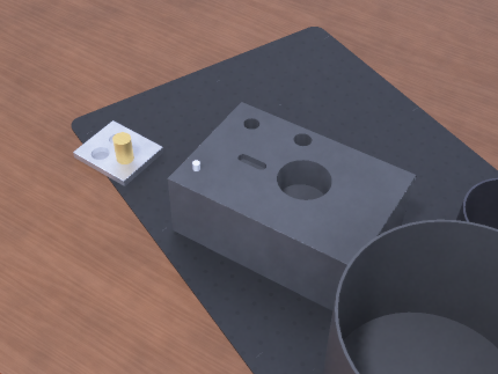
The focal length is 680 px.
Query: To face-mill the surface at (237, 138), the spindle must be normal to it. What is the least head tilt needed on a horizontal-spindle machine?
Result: 90 deg
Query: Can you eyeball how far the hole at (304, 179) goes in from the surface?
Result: 3.5cm
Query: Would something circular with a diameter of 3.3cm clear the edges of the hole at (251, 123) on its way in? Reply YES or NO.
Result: NO
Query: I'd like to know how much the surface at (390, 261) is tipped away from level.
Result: 89 deg
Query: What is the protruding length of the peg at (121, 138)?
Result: 3.0cm
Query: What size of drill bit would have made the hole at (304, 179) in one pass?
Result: 5.3cm
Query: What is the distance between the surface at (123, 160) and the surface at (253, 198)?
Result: 19.0cm
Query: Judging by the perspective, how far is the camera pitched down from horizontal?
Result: 47 deg
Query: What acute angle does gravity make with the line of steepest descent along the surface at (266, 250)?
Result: 0 deg
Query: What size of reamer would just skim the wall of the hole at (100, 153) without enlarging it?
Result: 2.1cm
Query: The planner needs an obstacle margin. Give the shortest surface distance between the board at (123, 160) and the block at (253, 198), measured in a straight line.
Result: 7.6cm
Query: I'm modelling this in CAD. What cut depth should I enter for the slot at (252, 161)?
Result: 0.7cm
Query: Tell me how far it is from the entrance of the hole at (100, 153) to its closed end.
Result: 0.7cm
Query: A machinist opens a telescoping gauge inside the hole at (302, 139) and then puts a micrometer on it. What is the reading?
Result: 1.9cm
